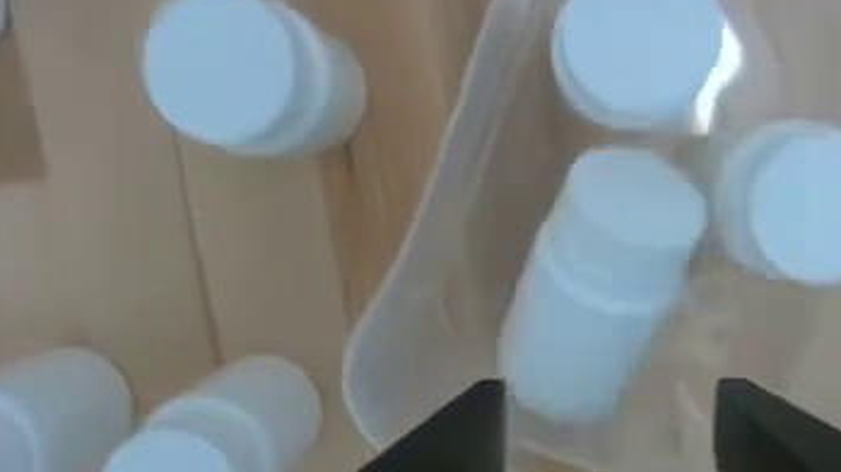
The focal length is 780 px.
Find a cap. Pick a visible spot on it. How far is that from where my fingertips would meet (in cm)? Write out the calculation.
Where the fingertips would meet: at (615, 408), depth ≈ 10.9 cm
Cap: at (639, 20), depth ≈ 17.2 cm
Ahead = object depth - fingertip depth = 17.2 - 10.9 = 6.3 cm
Right of the fingertips ≈ 1.2 cm
Down from the fingertips ≈ -7.5 cm
Distance = √(ahead² + right² + down²) = √(6.3² + 1.2² + (-7.5)²) = 9.9 cm
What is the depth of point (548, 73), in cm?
24.6
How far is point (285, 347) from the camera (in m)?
0.26
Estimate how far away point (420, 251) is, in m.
0.25
